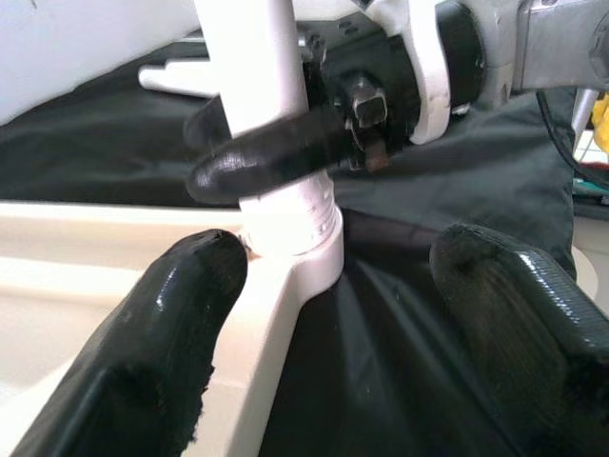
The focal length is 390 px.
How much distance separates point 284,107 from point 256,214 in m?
0.066

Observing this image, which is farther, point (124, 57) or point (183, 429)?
point (124, 57)

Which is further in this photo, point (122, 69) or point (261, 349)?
point (122, 69)

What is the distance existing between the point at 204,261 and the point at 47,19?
0.623 meters

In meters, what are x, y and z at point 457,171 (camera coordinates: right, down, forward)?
(0.123, -0.046, 0.315)

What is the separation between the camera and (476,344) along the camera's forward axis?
0.081 meters

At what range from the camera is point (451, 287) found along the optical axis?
0.093 metres

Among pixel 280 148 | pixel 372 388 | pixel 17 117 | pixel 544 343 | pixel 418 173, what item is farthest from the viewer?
pixel 17 117

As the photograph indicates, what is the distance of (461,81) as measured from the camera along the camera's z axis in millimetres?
153

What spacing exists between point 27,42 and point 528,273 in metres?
0.648

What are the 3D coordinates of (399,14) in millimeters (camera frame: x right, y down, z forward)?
(33, -78, 139)

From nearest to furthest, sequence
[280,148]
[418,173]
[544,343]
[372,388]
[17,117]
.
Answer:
[544,343], [280,148], [372,388], [418,173], [17,117]

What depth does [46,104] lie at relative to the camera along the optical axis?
1.741 ft

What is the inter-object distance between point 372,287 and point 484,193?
5.00 inches

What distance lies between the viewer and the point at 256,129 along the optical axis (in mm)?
148

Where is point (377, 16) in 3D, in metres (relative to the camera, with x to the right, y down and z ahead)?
(0.027, -0.081, 0.147)

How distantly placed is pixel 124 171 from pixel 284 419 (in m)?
0.300

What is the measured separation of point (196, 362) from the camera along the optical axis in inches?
2.68

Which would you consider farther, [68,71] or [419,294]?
[68,71]

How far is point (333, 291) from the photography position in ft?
0.777

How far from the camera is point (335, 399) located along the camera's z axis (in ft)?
0.611

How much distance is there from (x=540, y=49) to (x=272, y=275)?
0.160 m

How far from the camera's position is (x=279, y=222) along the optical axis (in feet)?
0.655
